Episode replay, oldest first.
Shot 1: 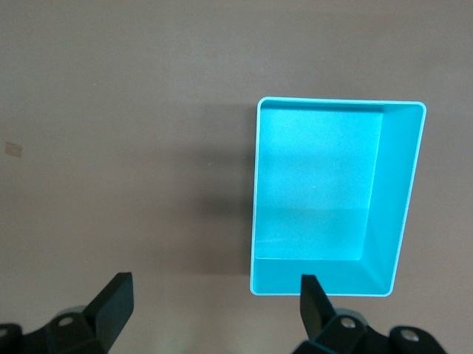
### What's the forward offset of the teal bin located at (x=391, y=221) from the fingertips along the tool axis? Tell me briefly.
12.0 in ahead.

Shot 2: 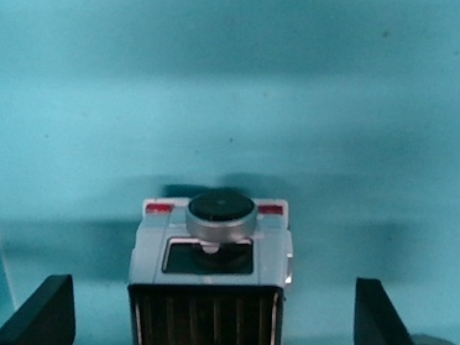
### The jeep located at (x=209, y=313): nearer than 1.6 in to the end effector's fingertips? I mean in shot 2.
Yes

